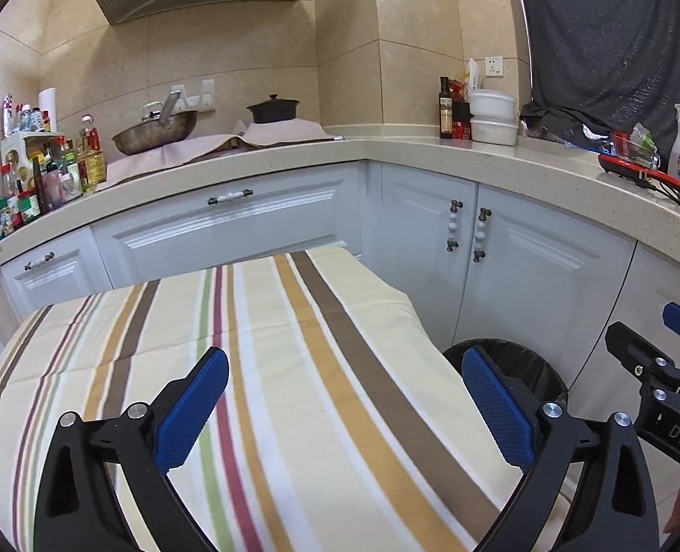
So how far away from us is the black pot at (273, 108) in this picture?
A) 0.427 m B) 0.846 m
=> B) 0.846 m
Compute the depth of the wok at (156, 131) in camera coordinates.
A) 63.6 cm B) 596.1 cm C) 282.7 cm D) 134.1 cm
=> A) 63.6 cm
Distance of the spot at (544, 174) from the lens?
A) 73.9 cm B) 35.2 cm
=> B) 35.2 cm
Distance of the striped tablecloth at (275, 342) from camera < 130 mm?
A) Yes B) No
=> B) No
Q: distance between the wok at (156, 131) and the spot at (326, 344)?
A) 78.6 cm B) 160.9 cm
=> A) 78.6 cm
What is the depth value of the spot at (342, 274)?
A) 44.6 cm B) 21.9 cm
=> A) 44.6 cm
